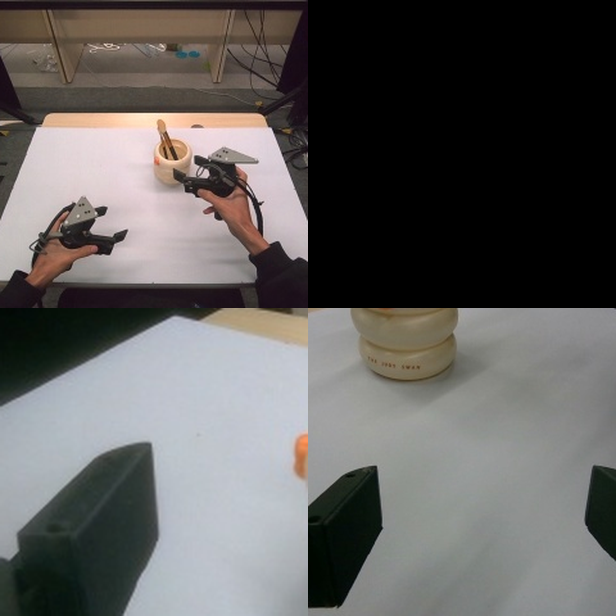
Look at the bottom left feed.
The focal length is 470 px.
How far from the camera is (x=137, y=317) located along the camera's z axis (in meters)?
1.252

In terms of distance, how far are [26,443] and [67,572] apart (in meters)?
0.404

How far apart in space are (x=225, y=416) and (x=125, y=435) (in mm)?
90

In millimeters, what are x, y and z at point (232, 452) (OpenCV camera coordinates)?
(61, -7, 359)

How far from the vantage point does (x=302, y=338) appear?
1.684ft

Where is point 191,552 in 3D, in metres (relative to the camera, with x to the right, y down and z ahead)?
(0.024, 0.056, 0.294)

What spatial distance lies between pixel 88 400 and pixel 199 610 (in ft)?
0.946

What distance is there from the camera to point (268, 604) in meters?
0.247

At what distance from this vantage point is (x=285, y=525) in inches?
11.18

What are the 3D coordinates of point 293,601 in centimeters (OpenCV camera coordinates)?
(7.4, 7.5, 24.2)

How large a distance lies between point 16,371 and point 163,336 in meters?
0.601

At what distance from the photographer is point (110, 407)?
0.472 m

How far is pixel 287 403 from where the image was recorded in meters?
0.387

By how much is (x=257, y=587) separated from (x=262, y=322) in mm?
419

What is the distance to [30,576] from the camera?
0.244ft

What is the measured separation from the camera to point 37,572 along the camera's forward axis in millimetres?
74

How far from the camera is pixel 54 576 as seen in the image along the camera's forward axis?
0.241 ft
